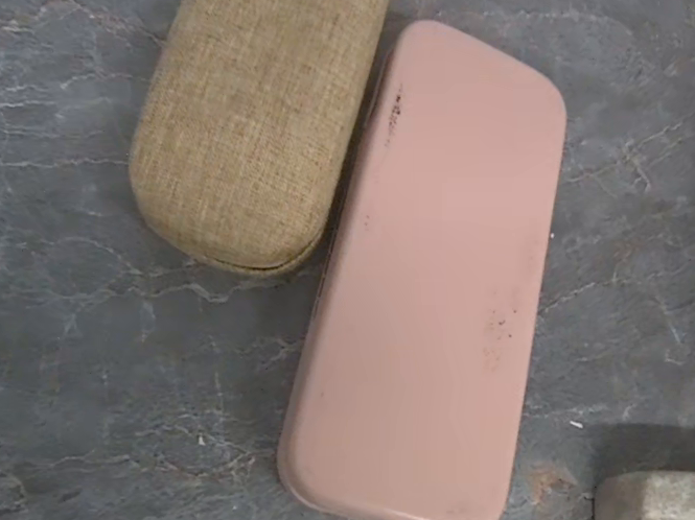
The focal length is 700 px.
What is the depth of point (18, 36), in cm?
22.0
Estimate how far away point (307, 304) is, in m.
0.238
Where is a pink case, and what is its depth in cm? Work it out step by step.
Position in the image: (415, 360)
Edges: (331, 255), (536, 305)
Span in pixels = √((536 − 331)² + (305 − 255)²) = 211 px
Real span ≈ 6.9 cm
Depth = focal length × real span / span in pixels = 700 × 6.9 / 211 = 22.9 cm
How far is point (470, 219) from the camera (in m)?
0.233
